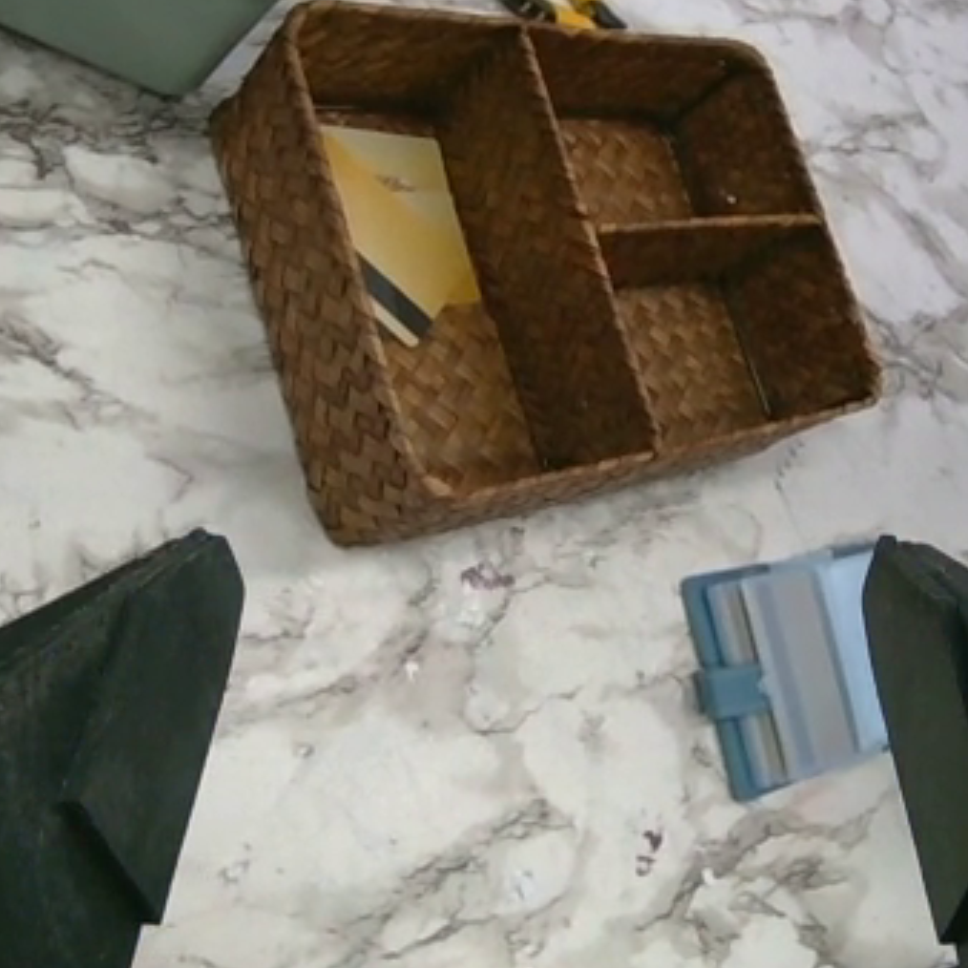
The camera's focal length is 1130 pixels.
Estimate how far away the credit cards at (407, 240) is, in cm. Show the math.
Physical size ≈ 9.1 cm
Edges: (377, 133), (431, 326)
Size in the image = sqrt((431 - 377)^2 + (326 - 133)^2) = 200 px
Depth = focal length * physical size / size in the image = 1130 * 9.1 / 200 = 51.4 cm
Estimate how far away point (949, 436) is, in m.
0.690
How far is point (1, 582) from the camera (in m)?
0.355
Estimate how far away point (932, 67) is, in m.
0.821
